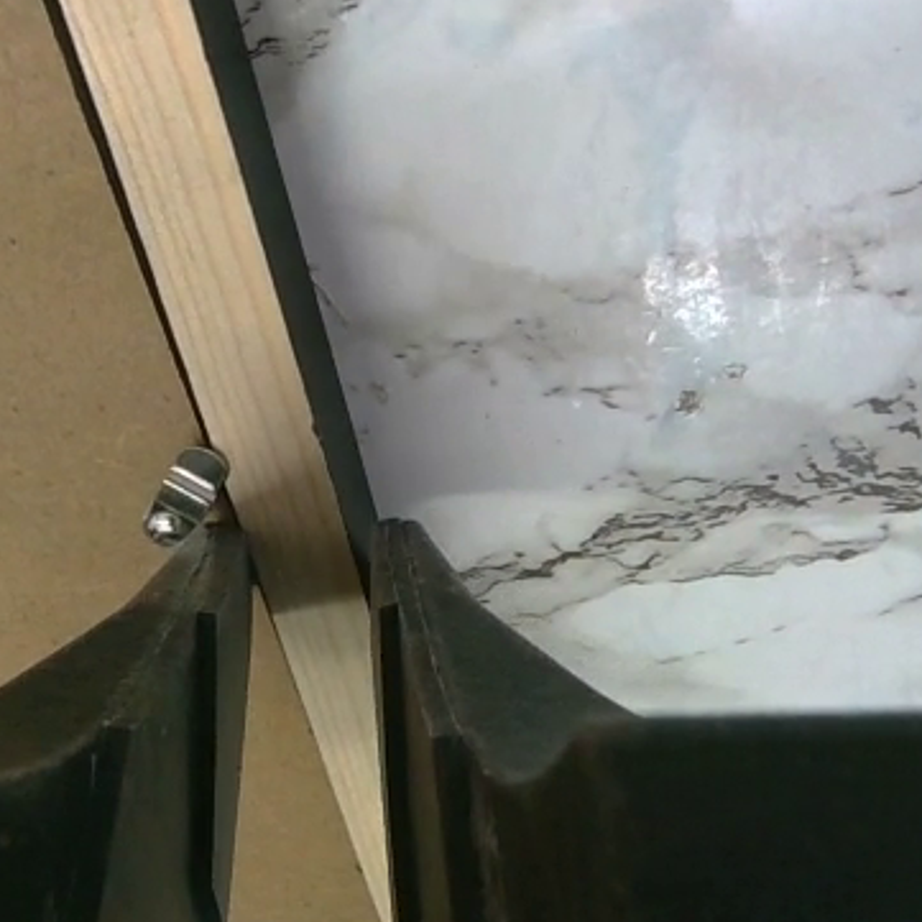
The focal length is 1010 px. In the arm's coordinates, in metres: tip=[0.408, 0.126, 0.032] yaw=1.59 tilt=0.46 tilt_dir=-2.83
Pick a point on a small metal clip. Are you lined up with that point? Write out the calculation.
Small metal clip: pixel (190, 486)
Going straight down, the gripper lands at: (313, 546)
Error right in the image ≈ -0.019 m
Error up in the image ≈ 0.009 m
Image right, in the arm's axes = (cos(yaw), sin(yaw)) = (cos(1.59), sin(1.59)) = (-0.019, 1.000)
Image up, in the arm's axes = (-sin(yaw), cos(yaw)) = (-1.000, -0.019)
Move = error right × image right + error up × image up = -0.019 × (-0.019, 1.000) + 0.009 × (-1.000, -0.019) = (-0.009, -0.019) m
Goal = tip + move = (0.408, 0.126) + (-0.009, -0.019) = (0.399, 0.107) m
Length of the move = √((-0.009)² + (-0.019)²) = 0.021 m
Lined up (within 0.02 m)? 0.021 ≥ 0.02, so no
